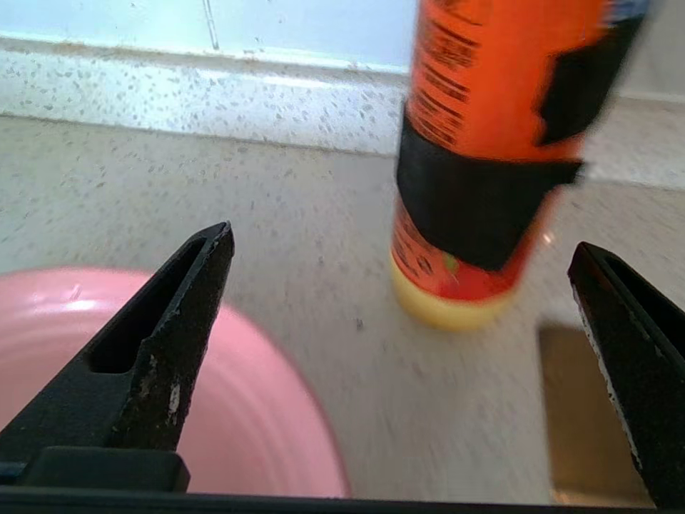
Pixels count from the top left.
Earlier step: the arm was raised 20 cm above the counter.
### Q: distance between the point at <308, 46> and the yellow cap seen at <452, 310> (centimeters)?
15.7

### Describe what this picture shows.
Two black gripper fingers reach over a speckled countertop holding a pink plate, an orange-red can wrapped with black tape, and a flat brown object at the right.

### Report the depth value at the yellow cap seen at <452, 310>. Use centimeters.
17.2

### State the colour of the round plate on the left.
The plate is pink.

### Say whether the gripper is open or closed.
The gripper is open.

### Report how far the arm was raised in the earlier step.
20 cm

